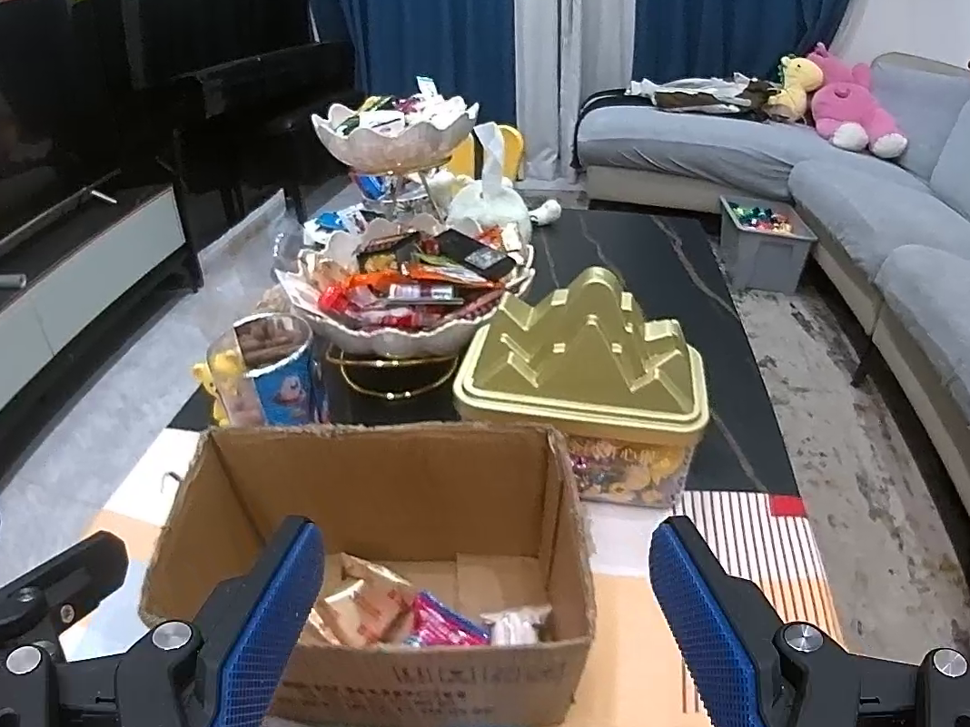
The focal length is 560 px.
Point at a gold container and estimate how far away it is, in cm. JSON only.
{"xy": [577, 361], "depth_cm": 42.3}
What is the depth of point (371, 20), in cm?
222.0
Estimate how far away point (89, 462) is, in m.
1.079
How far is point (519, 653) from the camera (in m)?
0.228
